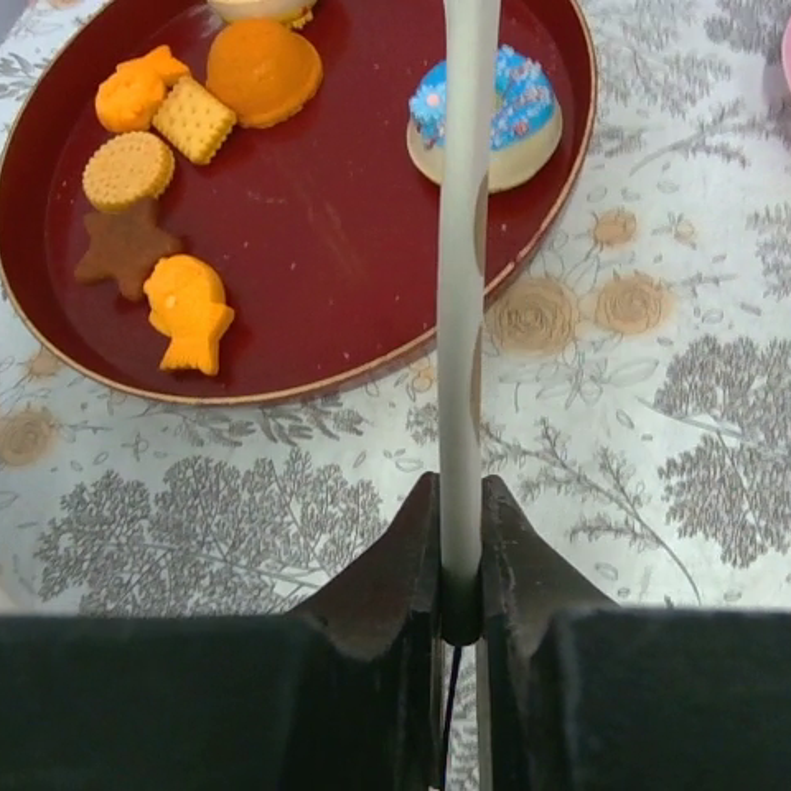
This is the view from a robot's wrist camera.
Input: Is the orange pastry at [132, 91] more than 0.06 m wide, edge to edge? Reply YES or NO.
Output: NO.
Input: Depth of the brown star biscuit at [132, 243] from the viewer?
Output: 13.0 in.
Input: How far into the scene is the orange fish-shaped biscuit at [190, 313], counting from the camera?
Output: 12.3 in.
